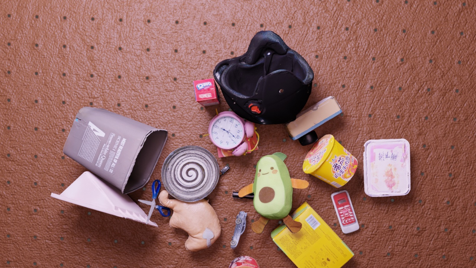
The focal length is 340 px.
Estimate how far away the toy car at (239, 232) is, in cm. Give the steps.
Edge pixels: (243, 211), (234, 248)
True size across the view ≈ 12.1 cm
Size in the image = √((243 - 234)² + (248 - 211)²) = 38 px
Distance from the camera = focal length × true size / size in the image = 340 × 12.1 / 38 = 108.3 cm
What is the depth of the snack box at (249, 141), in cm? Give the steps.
Edge pixels: (218, 157), (259, 134)
True size across the view ≈ 14.5 cm
Size in the image = √((259 - 218)² + (157 - 134)²) = 47 px
Distance from the camera = focal length × true size / size in the image = 340 × 14.5 / 47 = 104.9 cm
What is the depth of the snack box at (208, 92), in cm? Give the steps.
Edge pixels: (204, 79), (208, 105)
True size across the view ≈ 7.7 cm
Size in the image = √((208 - 204)² + (105 - 79)²) = 26 px
Distance from the camera = focal length × true size / size in the image = 340 × 7.7 / 26 = 100.7 cm
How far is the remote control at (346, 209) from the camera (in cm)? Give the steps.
Edge pixels: (338, 191), (352, 232)
True size across the view ≈ 13.6 cm
Size in the image = √((352 - 338)² + (232 - 191)²) = 43 px
Distance from the camera = focal length × true size / size in the image = 340 × 13.6 / 43 = 107.5 cm
